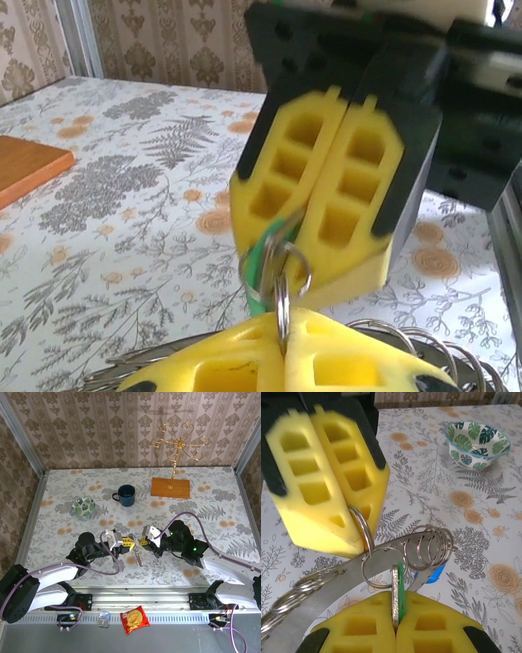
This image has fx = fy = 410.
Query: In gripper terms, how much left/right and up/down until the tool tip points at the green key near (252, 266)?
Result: Left by 0.8 cm / up by 0.2 cm.
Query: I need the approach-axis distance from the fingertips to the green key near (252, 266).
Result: Around 2.1 cm.
